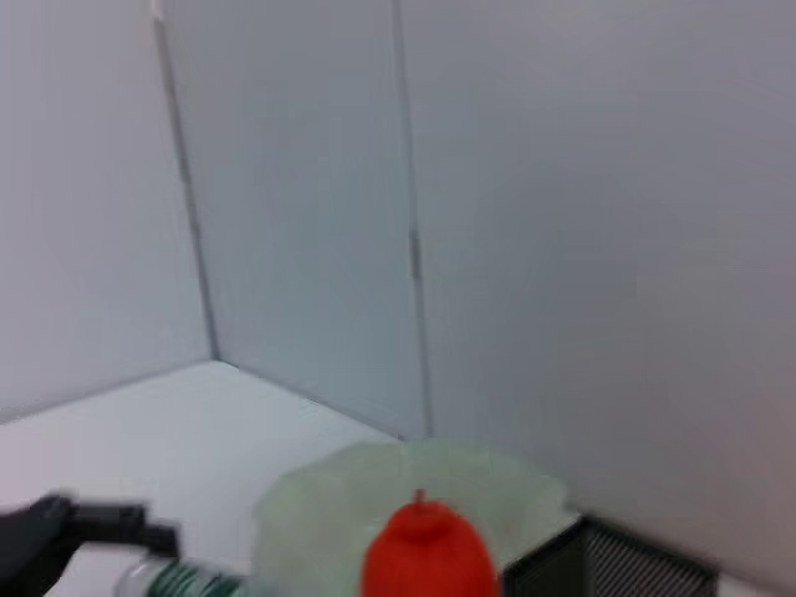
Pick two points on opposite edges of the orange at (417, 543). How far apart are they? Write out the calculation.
Actual size ≈ 6.9 cm
Edges: (372, 543), (483, 543)
Size in pixels = 483 - 372 = 111 px
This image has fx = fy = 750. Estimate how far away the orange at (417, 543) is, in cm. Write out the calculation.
Distance from the camera = focal length × actual size / size in pixels = 750 × 6.9 / 111 = 46.6 cm
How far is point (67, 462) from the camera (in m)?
0.729
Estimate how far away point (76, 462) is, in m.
0.728
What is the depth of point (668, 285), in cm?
47.7
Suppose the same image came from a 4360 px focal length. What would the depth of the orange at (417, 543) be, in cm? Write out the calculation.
Distance from the camera = focal length × actual size / size in pixels = 4360 × 6.9 / 111 = 271.0 cm
